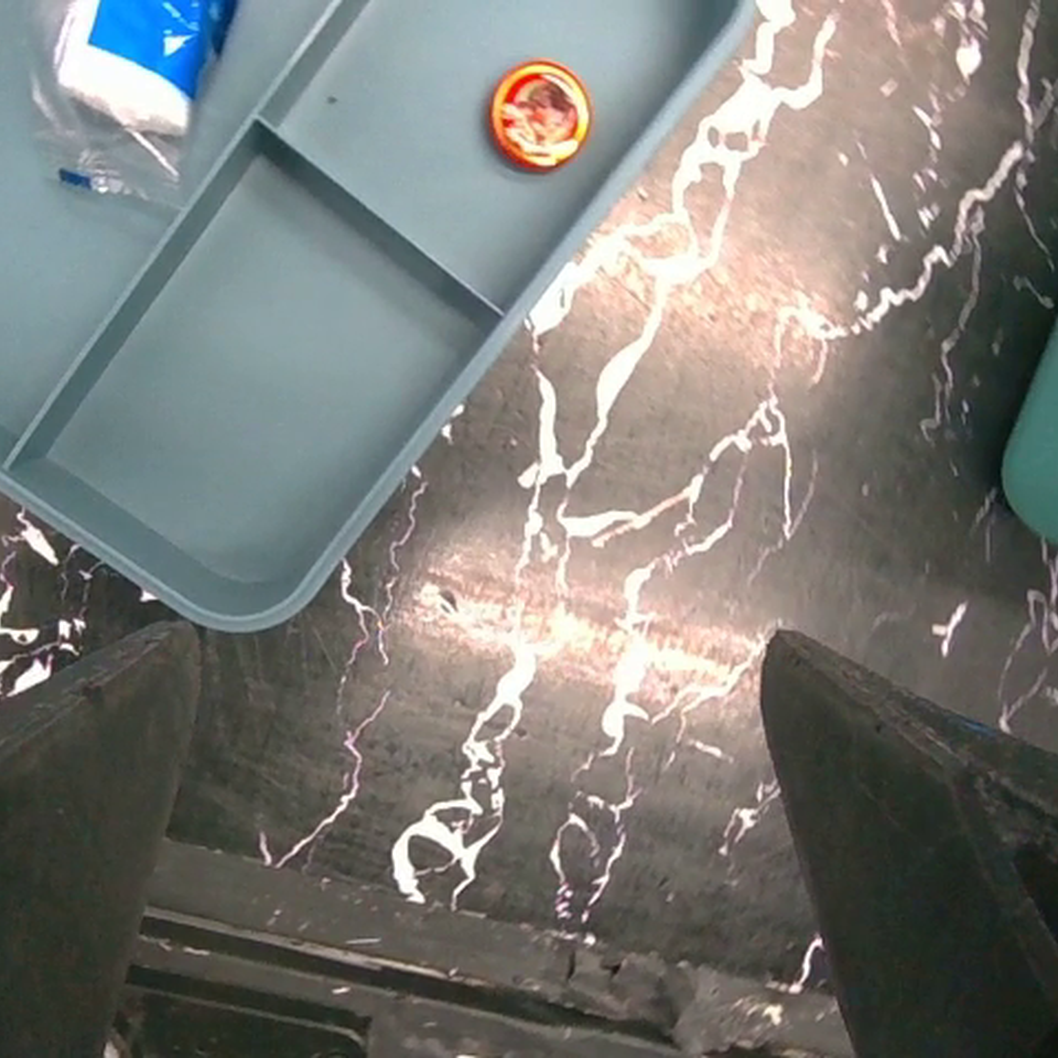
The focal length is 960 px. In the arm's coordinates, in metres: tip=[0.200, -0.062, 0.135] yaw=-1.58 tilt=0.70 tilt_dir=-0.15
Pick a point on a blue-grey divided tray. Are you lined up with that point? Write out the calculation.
Blue-grey divided tray: at (236, 397)
Spot straight below the gripper: (429, 520)
Offset right in the picture ≈ -0.051 m
Offset up in the picture ≈ 0.035 m
Picture right, in the arm's axes = (cos(yaw), sin(yaw)) = (cos(-1.58), sin(-1.58)) = (-0.009, -1.000)
Picture up, in the arm's axes = (-sin(yaw), cos(yaw)) = (1.000, -0.009)
Move = offset right · picture right + offset up · picture up = -0.051 · (-0.009, -1.000) + 0.035 · (1.000, -0.009) = (0.035, 0.051) m
Goal = tip + move = (0.200, -0.062) + (0.035, 0.051) = (0.235, -0.011) m
Distance to move = √(0.035² + 0.051²) = 0.062 m
Lined up (within 0.02 m)? 0.062 ≥ 0.02, so no
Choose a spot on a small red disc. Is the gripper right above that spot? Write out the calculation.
Small red disc: at (541, 113)
Spot straight below the gripper: (429, 520)
Offset right in the picture ≈ 0.029 m
Offset up in the picture ≈ 0.106 m
Picture right, in the arm's axes = (cos(yaw), sin(yaw)) = (cos(-1.58), sin(-1.58)) = (-0.009, -1.000)
Picture up, in the arm's axes = (-sin(yaw), cos(yaw)) = (1.000, -0.009)
Move = offset right · picture right + offset up · picture up = 0.029 · (-0.009, -1.000) + 0.106 · (1.000, -0.009) = (0.106, -0.030) m
Goal = tip + move = (0.200, -0.062) + (0.106, -0.030) = (0.306, -0.092) m
Distance to move = √(0.106² + (-0.030)²) = 0.110 m
Lined up (within 0.02 m)? 0.110 ≥ 0.02, so no
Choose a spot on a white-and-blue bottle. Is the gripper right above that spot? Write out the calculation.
White-and-blue bottle: at (142, 49)
Spot straight below the gripper: (429, 520)
Offset right in the picture ≈ -0.064 m
Offset up in the picture ≈ 0.111 m
Picture right, in the arm's axes = (cos(yaw), sin(yaw)) = (cos(-1.58), sin(-1.58)) = (-0.009, -1.000)
Picture up, in the arm's axes = (-sin(yaw), cos(yaw)) = (1.000, -0.009)
Move = offset right · picture right + offset up · picture up = -0.064 · (-0.009, -1.000) + 0.111 · (1.000, -0.009) = (0.112, 0.063) m
Goal = tip + move = (0.200, -0.062) + (0.112, 0.063) = (0.312, 0.001) m
Distance to move = √(0.112² + 0.063²) = 0.129 m
Lined up (within 0.02 m)? 0.129 ≥ 0.02, so no
